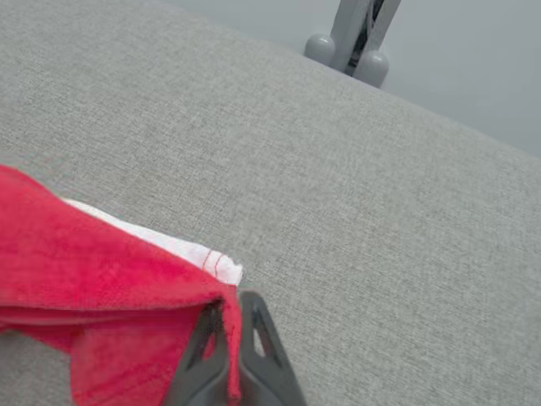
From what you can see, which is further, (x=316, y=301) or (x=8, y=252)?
(x=316, y=301)

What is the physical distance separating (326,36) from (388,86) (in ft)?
0.346

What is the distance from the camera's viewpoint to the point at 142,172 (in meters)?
0.193

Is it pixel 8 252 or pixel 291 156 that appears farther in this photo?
pixel 291 156

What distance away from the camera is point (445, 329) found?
0.575 feet

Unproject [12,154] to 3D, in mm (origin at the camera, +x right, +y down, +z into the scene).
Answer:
(-121, -23, 184)

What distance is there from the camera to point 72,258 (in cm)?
11.5

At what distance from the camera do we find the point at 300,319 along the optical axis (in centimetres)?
16.2

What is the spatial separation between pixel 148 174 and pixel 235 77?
102mm

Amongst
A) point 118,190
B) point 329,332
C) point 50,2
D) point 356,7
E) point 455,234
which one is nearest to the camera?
point 329,332

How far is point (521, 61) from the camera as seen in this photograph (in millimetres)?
511

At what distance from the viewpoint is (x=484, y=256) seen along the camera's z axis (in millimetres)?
210

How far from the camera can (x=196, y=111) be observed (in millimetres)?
232

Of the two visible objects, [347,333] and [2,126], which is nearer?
[347,333]

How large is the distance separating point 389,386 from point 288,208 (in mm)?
90

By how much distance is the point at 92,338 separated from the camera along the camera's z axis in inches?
4.90

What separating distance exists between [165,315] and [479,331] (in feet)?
0.451

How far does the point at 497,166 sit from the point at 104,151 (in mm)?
234

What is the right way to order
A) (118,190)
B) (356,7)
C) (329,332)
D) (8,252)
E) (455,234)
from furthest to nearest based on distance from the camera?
1. (356,7)
2. (455,234)
3. (118,190)
4. (329,332)
5. (8,252)

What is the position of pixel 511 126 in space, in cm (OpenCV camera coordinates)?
(30.4, -9.3, 56.1)

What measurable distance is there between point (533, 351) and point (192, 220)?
16.2cm

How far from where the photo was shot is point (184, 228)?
178mm

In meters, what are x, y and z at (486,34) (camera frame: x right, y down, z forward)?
(0.240, -0.185, 0.508)
